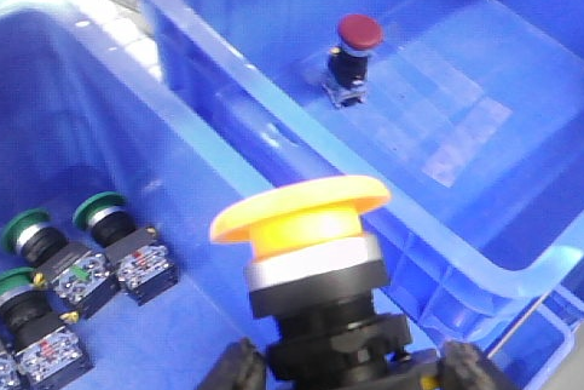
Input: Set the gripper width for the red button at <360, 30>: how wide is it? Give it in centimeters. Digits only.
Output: 3.9
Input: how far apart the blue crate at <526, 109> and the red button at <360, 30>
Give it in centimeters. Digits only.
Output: 19.9
